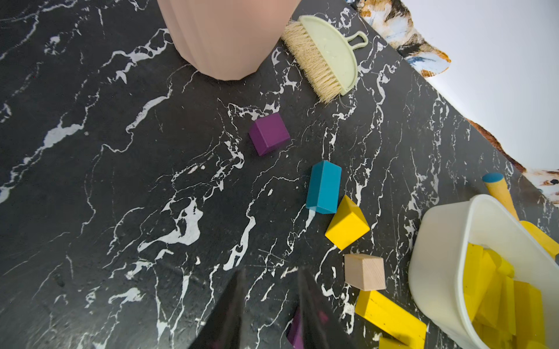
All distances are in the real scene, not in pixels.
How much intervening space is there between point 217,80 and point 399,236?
0.30 meters

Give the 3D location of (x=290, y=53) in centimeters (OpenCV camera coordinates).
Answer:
(2.3, -14.9, 26.8)

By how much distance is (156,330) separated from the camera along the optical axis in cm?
15.6

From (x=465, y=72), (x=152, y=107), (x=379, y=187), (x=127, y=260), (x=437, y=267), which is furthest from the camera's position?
(x=465, y=72)

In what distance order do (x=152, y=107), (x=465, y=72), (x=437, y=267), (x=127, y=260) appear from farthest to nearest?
(x=465, y=72), (x=437, y=267), (x=152, y=107), (x=127, y=260)

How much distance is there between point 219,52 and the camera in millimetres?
174

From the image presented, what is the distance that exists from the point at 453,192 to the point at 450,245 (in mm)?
155

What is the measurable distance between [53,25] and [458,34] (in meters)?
0.55

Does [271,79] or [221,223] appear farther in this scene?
[271,79]

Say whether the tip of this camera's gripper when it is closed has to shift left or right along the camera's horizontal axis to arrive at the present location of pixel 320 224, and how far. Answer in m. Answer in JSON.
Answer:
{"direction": "right", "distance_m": 0.055}

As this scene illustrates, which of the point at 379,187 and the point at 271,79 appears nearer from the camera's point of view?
the point at 271,79

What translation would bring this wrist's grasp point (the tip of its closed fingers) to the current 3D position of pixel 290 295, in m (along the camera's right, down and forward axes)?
(0.017, 0.069, 0.102)

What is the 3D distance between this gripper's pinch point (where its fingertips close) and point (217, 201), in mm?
115

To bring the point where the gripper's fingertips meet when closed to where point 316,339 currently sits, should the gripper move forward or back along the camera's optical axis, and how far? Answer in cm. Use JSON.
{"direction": "back", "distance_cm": 2.6}

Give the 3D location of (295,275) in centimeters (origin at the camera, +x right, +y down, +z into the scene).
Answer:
(2.3, 10.3, 20.3)

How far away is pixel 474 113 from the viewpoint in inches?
16.02

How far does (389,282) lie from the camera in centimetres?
24.1

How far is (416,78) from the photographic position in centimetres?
36.0

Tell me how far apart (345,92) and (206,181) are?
219 mm

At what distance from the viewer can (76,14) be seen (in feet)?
0.61

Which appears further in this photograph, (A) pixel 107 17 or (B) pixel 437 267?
(B) pixel 437 267

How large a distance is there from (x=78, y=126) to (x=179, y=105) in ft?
0.27

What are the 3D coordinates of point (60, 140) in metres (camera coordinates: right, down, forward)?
(-0.176, -0.023, 0.161)

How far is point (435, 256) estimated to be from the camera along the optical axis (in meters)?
0.22

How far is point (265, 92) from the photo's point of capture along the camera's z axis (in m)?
0.24

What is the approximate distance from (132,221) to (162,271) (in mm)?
47

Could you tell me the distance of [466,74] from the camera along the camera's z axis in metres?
0.37
